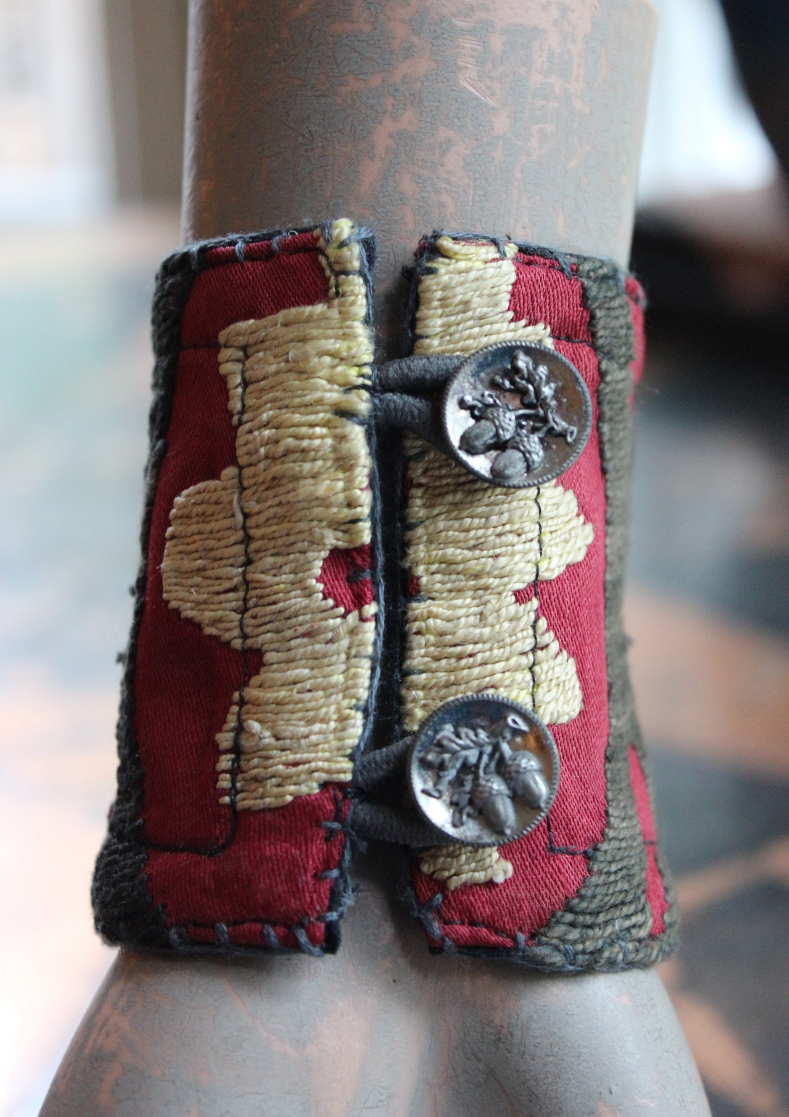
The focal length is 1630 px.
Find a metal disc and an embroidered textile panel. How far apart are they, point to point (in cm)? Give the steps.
Metal disc: pixel (484, 769), depth ≈ 19.2 cm
Embroidered textile panel: pixel (535, 620), depth ≈ 20.0 cm
Difference across the image ≈ 1.9 cm
Depth difference = 20.0 - 19.2 = 0.8 cm
Distance = sqrt(difference across the image^2 + depth difference^2) = sqrt(1.9^2 + 0.8^2) = 2.1 cm
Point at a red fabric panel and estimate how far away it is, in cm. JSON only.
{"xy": [213, 669], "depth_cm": 19.8}
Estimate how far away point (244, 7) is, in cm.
20.7
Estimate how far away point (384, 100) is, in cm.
20.2
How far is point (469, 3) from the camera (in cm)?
20.2
